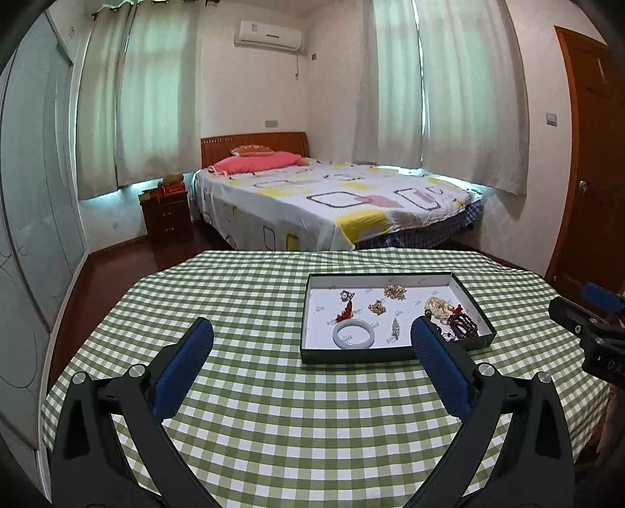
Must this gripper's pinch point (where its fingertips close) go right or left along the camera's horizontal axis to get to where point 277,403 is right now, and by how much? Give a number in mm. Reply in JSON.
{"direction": "left", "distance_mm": 47}

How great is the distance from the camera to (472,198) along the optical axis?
54.73 inches

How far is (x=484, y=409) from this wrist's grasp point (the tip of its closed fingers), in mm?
99

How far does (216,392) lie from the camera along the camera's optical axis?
27.5 centimetres

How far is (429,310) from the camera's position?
0.408 metres

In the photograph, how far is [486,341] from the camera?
0.307 meters

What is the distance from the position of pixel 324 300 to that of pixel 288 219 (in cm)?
47.8

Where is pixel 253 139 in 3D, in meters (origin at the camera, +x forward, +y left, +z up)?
(2.461, 0.675, 1.274)

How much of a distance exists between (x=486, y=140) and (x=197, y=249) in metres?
2.438

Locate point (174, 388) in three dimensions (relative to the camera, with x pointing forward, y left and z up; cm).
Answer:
(6.8, 5.1, -5.1)

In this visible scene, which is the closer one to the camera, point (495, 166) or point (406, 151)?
point (495, 166)

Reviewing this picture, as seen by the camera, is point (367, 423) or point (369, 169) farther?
point (369, 169)

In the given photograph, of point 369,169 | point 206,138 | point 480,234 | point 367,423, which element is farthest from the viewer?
point 206,138

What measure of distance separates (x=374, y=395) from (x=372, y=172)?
1771 millimetres

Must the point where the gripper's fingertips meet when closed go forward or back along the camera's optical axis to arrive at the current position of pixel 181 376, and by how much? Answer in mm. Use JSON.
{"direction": "back", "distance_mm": 56}

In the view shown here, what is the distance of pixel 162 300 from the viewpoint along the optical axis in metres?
0.462

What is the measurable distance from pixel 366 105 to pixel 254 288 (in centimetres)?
213.7

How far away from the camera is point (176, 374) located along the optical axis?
72 mm

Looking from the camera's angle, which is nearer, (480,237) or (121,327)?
(121,327)

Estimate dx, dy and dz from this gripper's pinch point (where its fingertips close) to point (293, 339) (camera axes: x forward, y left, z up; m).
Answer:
(0.249, 0.031, -0.109)

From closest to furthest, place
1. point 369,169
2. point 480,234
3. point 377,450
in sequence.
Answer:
point 377,450
point 480,234
point 369,169

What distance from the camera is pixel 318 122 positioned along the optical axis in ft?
8.676

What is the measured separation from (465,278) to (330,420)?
0.476m

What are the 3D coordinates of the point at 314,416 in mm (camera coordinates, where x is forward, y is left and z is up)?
(251, -2, -205)

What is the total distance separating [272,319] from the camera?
422 millimetres

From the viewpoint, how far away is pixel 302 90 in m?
2.621

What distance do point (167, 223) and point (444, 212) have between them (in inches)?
84.42
